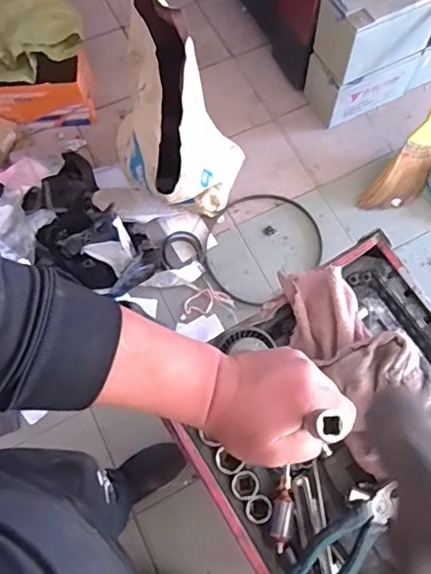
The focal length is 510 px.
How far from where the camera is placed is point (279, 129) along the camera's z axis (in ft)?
5.597

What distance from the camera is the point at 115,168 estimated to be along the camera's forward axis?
163.9 centimetres

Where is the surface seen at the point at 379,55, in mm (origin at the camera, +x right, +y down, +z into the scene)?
(484, -686, 1433)

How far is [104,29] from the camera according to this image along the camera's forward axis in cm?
186.7

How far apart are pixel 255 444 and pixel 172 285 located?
3.641 feet

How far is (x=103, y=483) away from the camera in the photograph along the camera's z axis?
2.472ft

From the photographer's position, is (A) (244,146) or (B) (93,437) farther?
(A) (244,146)

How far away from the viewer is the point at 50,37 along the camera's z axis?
1.527 meters

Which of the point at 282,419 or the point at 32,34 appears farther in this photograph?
the point at 32,34

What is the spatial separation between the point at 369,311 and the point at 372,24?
981mm

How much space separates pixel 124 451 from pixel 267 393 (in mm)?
1109

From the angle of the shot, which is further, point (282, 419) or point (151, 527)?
point (151, 527)

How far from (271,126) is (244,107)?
113mm

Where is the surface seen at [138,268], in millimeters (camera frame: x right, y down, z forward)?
(-218, -55, 1495)

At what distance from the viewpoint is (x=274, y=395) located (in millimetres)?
417

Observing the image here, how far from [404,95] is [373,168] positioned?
1.050ft

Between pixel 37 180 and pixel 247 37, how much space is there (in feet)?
2.972

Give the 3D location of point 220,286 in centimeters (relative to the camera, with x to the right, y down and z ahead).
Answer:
(2.0, -0.2, 155.3)

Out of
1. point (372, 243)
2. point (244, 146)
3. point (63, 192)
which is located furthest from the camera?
point (244, 146)

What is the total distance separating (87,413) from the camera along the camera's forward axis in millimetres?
1433

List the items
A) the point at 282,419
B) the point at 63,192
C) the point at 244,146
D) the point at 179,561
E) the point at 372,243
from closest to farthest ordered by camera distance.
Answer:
the point at 282,419 → the point at 372,243 → the point at 179,561 → the point at 63,192 → the point at 244,146

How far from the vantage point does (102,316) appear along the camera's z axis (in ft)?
1.304

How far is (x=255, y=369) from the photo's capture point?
1.442 ft
